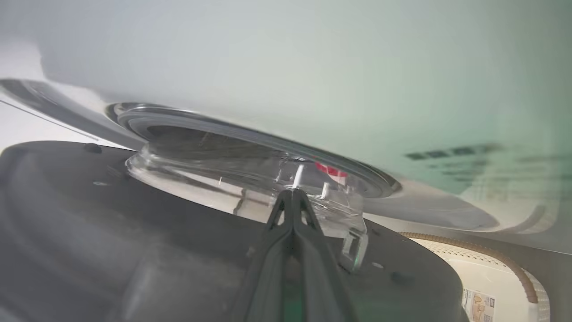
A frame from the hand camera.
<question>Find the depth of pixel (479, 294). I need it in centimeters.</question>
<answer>39.3 centimeters or so.</answer>
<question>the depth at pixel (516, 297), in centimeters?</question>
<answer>I'd say 37.9 centimeters.</answer>
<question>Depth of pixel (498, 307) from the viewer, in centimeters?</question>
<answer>The camera is 39.4 centimeters from pixel (498, 307).</answer>
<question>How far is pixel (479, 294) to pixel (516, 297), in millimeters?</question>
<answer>Roughly 65 millimeters.</answer>
